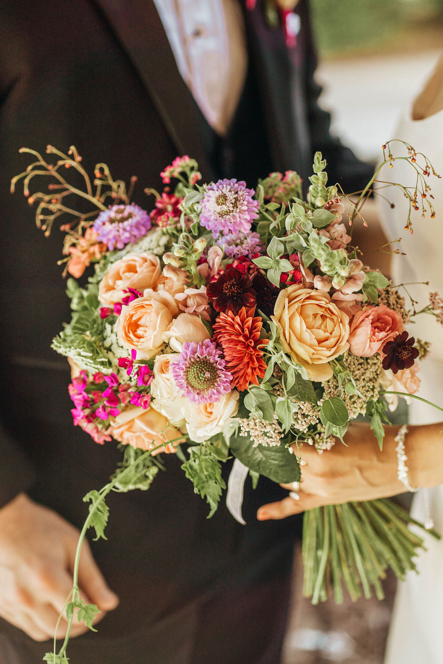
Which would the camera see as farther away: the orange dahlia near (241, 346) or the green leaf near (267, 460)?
The green leaf
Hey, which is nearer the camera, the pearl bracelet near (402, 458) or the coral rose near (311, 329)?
The coral rose
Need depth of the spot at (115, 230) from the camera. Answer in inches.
About 19.2 in
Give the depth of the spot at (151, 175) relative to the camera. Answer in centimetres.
About 67.3 cm
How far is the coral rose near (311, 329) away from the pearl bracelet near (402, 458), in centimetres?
About 22.0 cm
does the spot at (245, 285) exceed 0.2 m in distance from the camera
Yes
